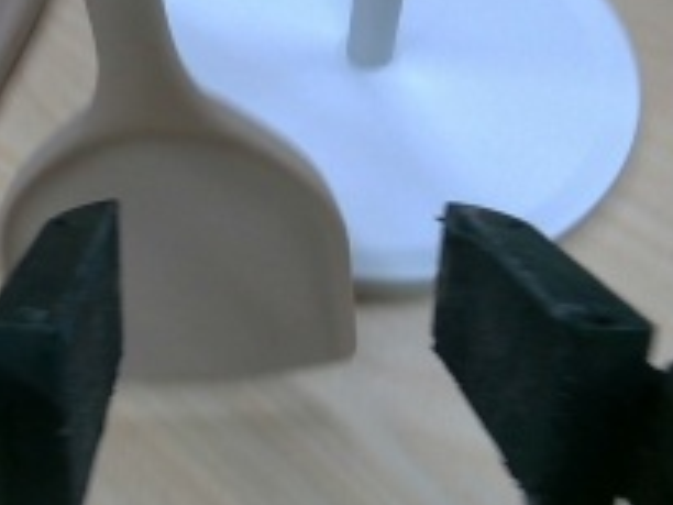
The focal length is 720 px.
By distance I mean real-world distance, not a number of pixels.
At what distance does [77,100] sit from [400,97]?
5.21 inches

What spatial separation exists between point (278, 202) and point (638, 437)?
101mm

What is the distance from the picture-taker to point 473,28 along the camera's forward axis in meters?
0.306

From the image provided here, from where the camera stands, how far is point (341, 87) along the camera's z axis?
0.286 metres

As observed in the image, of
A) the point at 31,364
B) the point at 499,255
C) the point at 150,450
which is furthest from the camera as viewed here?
the point at 150,450

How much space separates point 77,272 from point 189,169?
0.080 meters

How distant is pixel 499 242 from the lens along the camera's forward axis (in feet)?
0.310

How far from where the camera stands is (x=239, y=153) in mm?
156

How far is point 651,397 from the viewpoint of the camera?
78mm

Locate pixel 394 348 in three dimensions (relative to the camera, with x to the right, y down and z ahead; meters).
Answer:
(0.018, 0.032, 0.247)

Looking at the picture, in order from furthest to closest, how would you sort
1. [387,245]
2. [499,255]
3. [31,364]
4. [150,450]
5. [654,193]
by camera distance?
[654,193]
[387,245]
[150,450]
[499,255]
[31,364]

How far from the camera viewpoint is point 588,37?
30.8cm

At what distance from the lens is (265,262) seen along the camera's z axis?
6.99 inches

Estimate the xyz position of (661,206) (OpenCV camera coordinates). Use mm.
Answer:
(117, -18, 284)

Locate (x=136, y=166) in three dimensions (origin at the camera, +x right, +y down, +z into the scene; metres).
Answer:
(-0.043, -0.019, 0.151)

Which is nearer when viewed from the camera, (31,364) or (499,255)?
(31,364)

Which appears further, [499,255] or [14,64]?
[14,64]

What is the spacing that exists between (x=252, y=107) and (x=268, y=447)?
129mm

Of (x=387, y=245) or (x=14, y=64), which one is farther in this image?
(x=14, y=64)

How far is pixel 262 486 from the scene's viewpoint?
222 mm

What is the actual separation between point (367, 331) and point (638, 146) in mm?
133

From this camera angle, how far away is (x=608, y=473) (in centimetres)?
8.3
